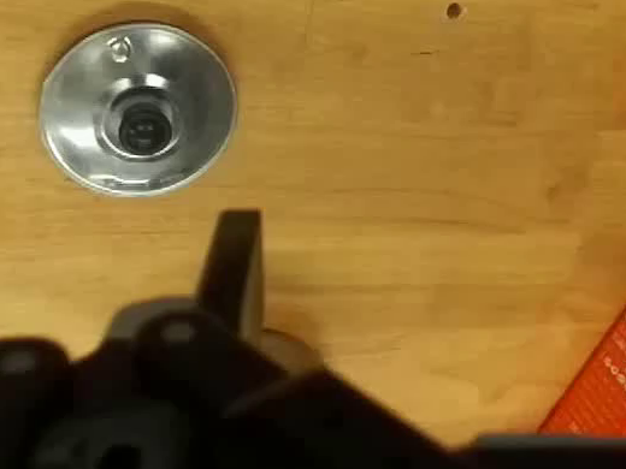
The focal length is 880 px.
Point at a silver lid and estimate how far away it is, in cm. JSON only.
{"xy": [136, 107], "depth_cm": 42.1}
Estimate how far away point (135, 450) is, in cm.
11.3
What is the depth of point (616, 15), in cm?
50.6
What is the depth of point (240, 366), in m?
0.107
